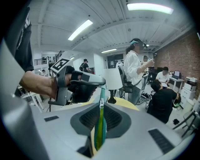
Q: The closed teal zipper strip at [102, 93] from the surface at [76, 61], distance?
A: The straight-line distance between the closed teal zipper strip at [102, 93] and the surface at [76, 61] is 5.63 meters.
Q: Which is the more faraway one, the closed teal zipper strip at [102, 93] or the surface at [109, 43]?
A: Looking at the closed teal zipper strip at [102, 93] and the surface at [109, 43], the one further back is the surface at [109, 43].
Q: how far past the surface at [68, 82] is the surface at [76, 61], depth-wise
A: The depth of the surface at [76, 61] exceeds that of the surface at [68, 82] by 4.50 meters.
